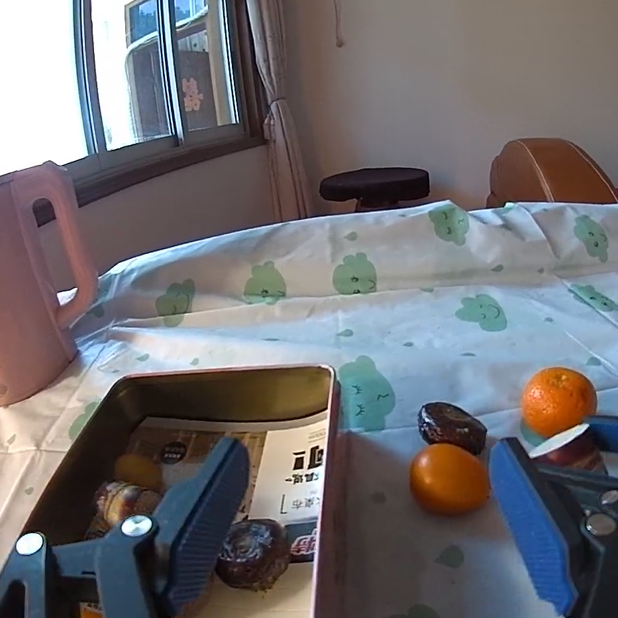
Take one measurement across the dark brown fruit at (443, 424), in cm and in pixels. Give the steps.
Actual size ≈ 3.8 cm
Edge pixels: (418, 418), (485, 435)
Size in the image = √((485 - 418)² + (435 - 418)²) = 69 px
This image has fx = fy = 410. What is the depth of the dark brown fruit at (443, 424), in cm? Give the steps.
Depth = focal length × actual size / size in the image = 410 × 3.8 / 69 = 22.6 cm
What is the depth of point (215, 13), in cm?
159.5
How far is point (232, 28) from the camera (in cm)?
167.4
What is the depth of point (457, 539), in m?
0.171
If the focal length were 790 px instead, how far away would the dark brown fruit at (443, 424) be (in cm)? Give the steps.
Depth = focal length × actual size / size in the image = 790 × 3.8 / 69 = 43.5 cm
